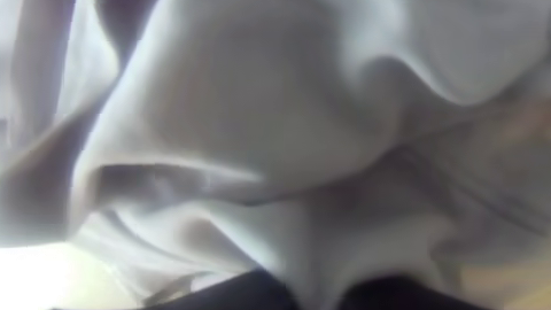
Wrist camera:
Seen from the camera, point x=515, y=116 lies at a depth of 3.5 inches.
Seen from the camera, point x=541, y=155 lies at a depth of 3.5 inches.
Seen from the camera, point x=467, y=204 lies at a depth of 3.9 inches.
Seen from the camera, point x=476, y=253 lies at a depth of 3.8 inches.
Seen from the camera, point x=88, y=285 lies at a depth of 7.2 inches.
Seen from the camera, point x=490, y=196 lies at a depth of 3.8 inches.
